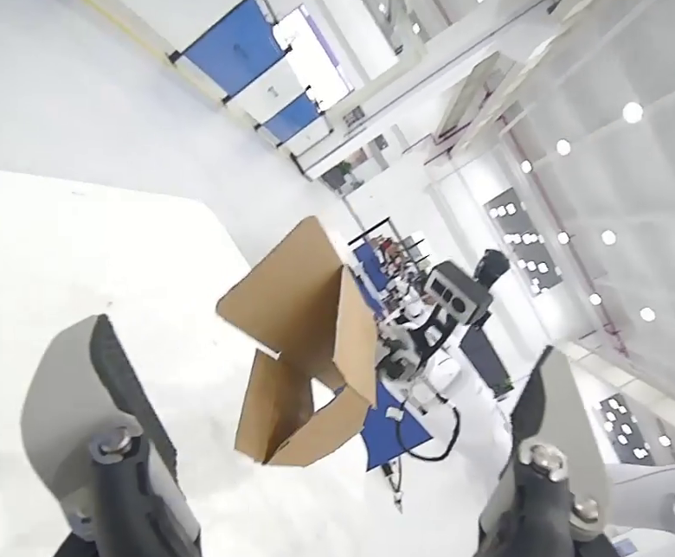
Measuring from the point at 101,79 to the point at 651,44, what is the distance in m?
9.386

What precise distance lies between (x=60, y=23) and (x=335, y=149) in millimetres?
5978

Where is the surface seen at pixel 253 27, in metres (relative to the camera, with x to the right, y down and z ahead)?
(-0.867, -2.595, 4.573)

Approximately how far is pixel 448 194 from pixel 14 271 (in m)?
9.258

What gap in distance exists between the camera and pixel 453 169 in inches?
356.71

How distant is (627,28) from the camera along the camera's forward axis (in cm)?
807.5

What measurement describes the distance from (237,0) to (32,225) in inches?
184.65

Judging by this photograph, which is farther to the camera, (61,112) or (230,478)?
(61,112)

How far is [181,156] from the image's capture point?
3.001 m

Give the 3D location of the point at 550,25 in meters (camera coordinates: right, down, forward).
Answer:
(3.915, -4.647, 8.024)

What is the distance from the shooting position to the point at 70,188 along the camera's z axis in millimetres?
449

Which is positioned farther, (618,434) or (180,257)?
(618,434)

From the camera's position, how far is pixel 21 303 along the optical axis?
1.003 ft

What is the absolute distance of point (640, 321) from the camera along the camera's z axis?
9257mm

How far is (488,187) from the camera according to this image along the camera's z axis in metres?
9.322

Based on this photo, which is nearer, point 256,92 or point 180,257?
point 180,257

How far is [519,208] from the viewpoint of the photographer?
924.2cm
